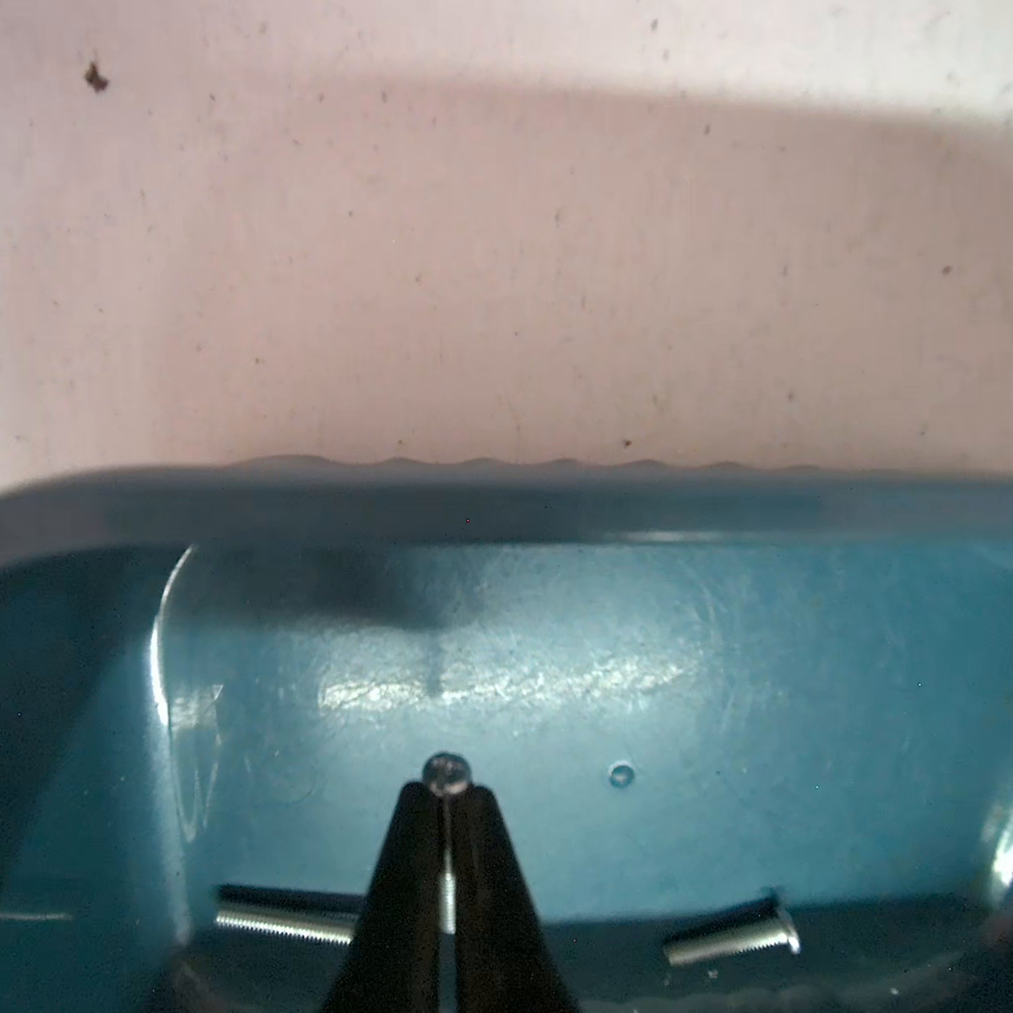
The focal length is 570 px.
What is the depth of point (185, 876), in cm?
13.7
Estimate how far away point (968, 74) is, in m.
0.104
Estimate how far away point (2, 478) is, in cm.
11.1
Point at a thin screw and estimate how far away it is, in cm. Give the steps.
Position in the image: (760, 934)
Edge pixels: (668, 941), (794, 927)
Apparent span = √((794 − 668)² + (941 − 927)²) = 127 px
True span ≈ 3.4 cm
Distance from the camera = focal length × true span / apparent span = 570 × 3.4 / 127 = 15.3 cm
